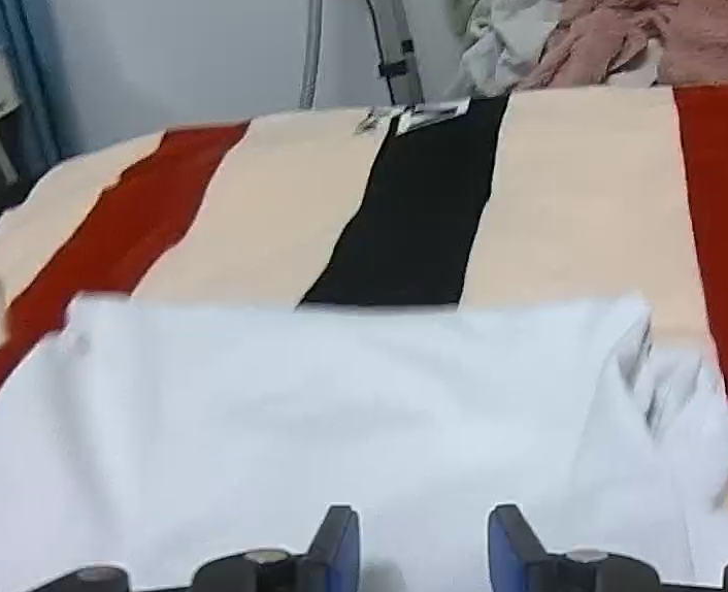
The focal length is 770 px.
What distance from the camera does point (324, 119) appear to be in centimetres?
58.8

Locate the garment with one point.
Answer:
(304, 416)

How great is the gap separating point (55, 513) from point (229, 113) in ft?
5.498

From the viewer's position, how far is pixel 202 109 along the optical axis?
1.815m

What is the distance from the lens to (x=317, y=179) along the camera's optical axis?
49.8cm

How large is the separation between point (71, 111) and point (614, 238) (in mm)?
1813

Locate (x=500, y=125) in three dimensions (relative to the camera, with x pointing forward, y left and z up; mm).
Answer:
(493, -89, 114)

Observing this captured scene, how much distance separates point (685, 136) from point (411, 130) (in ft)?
0.615

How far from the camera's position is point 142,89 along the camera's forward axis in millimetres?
1824

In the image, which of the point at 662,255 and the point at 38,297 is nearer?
the point at 662,255

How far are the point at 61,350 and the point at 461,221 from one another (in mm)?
217

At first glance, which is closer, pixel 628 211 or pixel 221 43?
pixel 628 211

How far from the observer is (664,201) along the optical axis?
38.8cm

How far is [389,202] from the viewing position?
17.72 inches

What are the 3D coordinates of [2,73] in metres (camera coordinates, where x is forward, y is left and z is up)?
(1.676, 0.888, 0.550)

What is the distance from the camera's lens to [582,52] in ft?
3.376

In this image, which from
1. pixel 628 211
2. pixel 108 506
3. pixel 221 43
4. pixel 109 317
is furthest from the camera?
pixel 221 43

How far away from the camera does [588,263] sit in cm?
35.1
